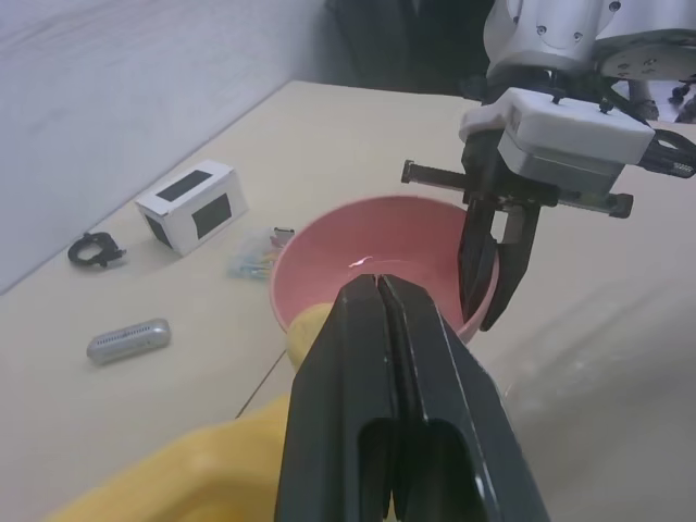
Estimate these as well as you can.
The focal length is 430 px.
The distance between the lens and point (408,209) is 28.6 cm.
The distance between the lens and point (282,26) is 85.2 cm.
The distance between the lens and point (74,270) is 54.7 cm.
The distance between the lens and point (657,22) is 20.5 cm.
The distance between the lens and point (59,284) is 53.2 cm.
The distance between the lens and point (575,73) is 21.5 cm.
